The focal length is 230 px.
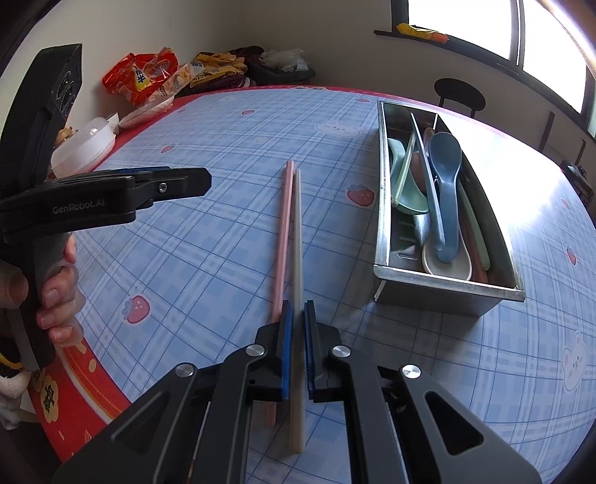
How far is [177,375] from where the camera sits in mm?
61

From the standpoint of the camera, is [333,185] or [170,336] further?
[333,185]

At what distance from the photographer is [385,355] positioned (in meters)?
0.112

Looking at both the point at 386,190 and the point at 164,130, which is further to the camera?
the point at 164,130

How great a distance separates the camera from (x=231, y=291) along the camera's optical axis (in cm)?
14.7

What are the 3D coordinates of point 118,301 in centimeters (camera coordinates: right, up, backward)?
(-15.0, -4.5, -14.6)

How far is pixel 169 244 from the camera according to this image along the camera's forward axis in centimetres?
17.9

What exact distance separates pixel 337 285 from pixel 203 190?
0.106 meters

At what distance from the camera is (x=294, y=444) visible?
3.26 inches

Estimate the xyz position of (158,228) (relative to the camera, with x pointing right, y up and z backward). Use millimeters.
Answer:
(-134, 18, -194)

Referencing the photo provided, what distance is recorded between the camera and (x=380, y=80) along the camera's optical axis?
878 mm

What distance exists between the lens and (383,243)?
109 mm

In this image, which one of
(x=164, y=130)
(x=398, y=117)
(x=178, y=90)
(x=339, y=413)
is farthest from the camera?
(x=178, y=90)

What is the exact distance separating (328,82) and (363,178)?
114.9cm

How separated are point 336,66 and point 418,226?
119.8cm

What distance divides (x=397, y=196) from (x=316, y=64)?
1.245m

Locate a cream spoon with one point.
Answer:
[447, 266]

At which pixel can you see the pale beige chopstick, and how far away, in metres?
[297, 283], 0.143 metres

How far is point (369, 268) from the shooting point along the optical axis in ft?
0.486

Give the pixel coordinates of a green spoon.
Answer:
(404, 179)
